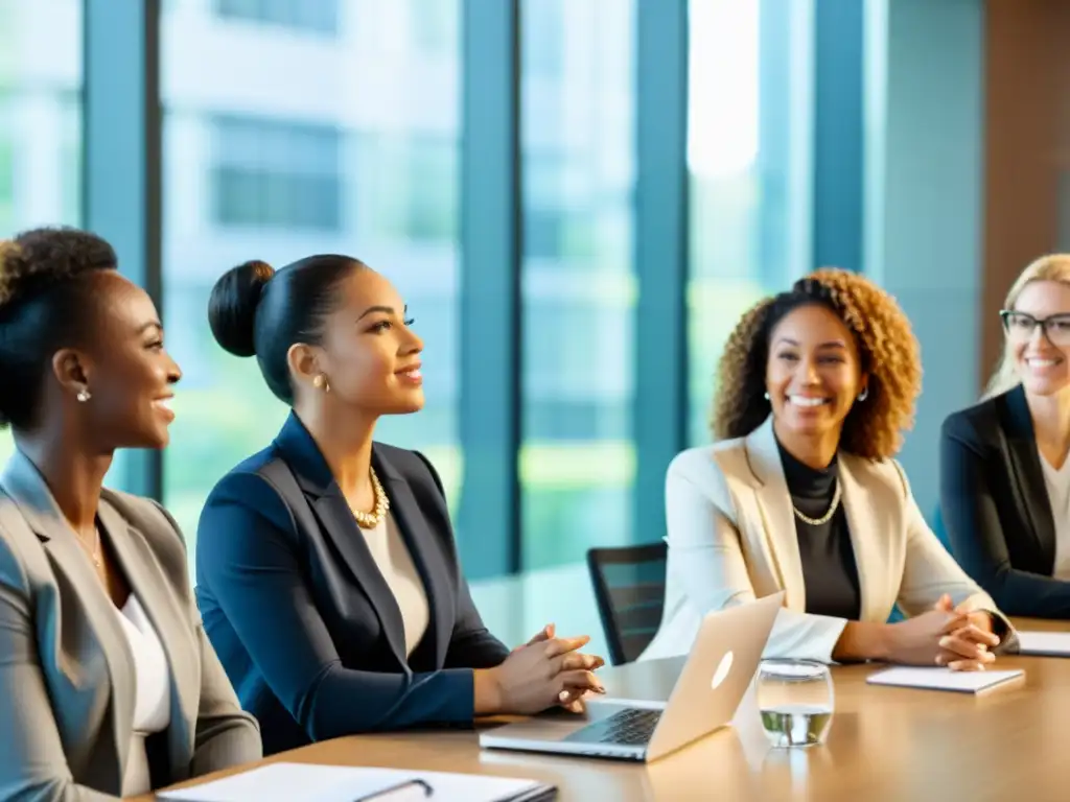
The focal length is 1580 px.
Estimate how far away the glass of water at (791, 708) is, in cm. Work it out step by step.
Opposite edges: (795, 662), (795, 747)
Physical size ≈ 11.4 cm
Size in pixels = 747 - 662 = 85 px
Depth = focal length * physical size / size in pixels = 1580 * 11.4 / 85 = 211.9 cm
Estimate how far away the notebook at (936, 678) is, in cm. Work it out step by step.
Opposite edges: (868, 676), (1018, 679)
Physical size ≈ 25.6 cm
Size in pixels = sqrt((1018 - 868)^2 + (679 - 676)^2) = 150 px
Depth = focal length * physical size / size in pixels = 1580 * 25.6 / 150 = 269.7 cm
